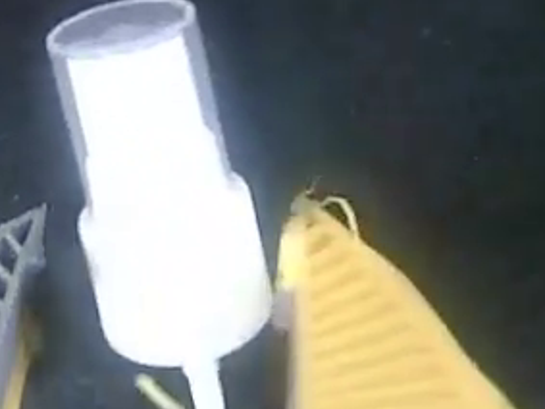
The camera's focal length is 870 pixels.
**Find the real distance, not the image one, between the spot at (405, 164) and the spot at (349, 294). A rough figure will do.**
3 cm

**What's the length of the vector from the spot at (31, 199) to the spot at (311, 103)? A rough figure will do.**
4 cm

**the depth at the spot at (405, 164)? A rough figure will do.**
13 cm

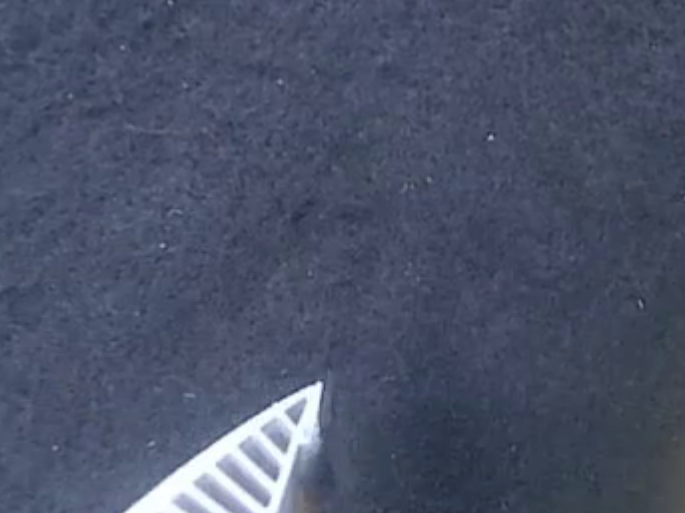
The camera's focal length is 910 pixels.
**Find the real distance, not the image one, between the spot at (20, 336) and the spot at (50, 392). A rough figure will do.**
1 cm

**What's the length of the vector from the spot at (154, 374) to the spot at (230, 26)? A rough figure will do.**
7 cm

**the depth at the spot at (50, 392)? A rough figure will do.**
17 cm

